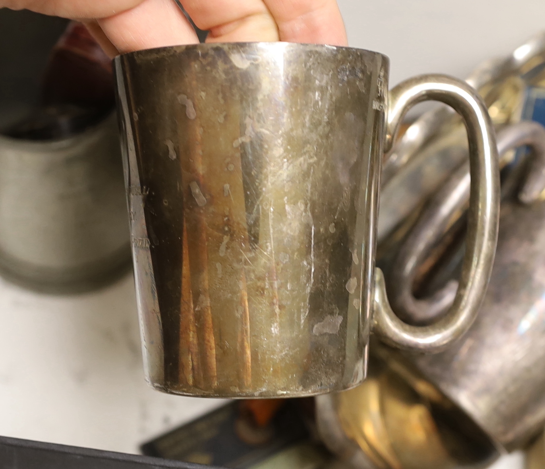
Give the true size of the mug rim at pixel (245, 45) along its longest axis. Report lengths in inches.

approximately 2.7 inches

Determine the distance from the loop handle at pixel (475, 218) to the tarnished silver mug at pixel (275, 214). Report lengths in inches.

approximately 2.6 inches

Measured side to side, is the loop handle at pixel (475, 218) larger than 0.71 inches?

yes

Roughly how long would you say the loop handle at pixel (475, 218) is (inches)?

approximately 3.1 inches

